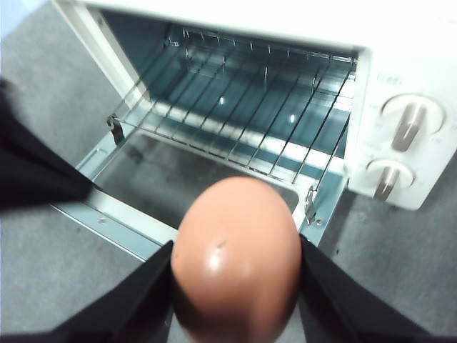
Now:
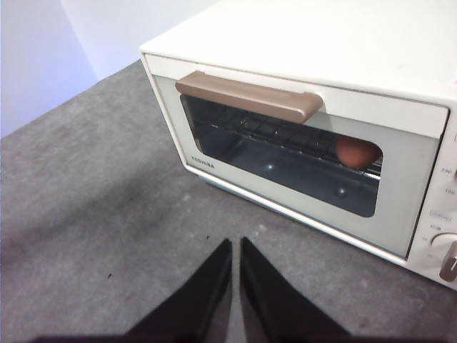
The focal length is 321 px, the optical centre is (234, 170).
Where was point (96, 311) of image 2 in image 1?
[75, 265]
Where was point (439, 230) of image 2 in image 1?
[372, 157]
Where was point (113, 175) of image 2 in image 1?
[62, 128]
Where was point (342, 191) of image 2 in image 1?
[292, 118]
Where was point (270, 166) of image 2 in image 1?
[221, 101]
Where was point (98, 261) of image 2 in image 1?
[66, 219]
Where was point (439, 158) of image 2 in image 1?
[366, 96]
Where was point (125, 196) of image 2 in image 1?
[79, 150]
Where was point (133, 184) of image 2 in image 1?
[86, 135]
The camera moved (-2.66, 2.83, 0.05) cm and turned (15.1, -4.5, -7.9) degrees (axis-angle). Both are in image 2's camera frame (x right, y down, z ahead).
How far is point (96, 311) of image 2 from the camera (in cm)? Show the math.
Same point in image 1: (75, 265)
Lens distortion: small
Without the rotation = (75, 265) rotated by (-15.1, 4.5, 7.9) degrees = (72, 337)
Shift in y = 337 - 311 = 26 px
Pixels from centre = 337 - 170 = 167 px
Depth = (focal length · move down - pixels from centre · move ahead) / shift = (321 · 2.83 - 167 · 0.05) / 26 = (908.43 - 8.35) / 26 = 900.08 / 26 = 34.6 cm
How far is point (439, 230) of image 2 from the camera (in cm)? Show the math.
Same point in image 1: (372, 157)
Lens distortion: small
Without the rotation = (372, 157) rotated by (-15.1, 4.5, 7.9) degrees = (403, 266)
Shift in x = 403 - 439 = -36 px
Pixels from centre = 403 - 234 = 169 px
Depth = (focal length · move right - pixels from centre · move ahead) / shift = (321 · (-2.66) - 169 · 0.05) / (-36) = (-853.86 - 8.45) / (-36) = -862.31 / (-36) = 24.0 cm
